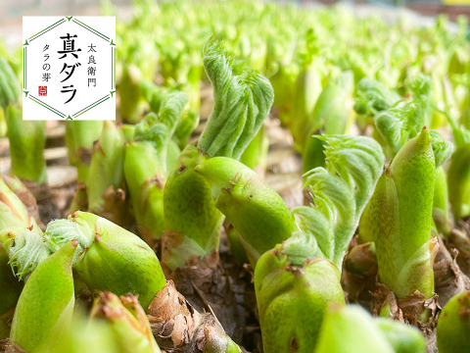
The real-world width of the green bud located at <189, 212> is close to 2 centimeters.
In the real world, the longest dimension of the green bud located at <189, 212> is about 4 centimeters.
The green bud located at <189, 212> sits 22 centimeters from the camera.
